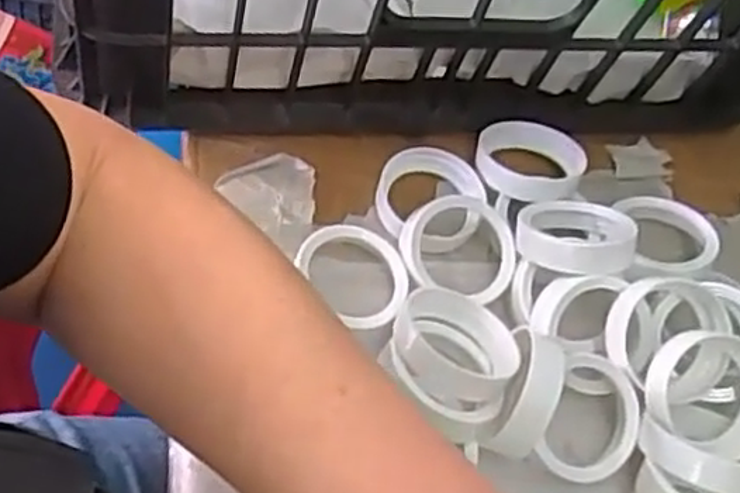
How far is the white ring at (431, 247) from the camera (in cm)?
41.9
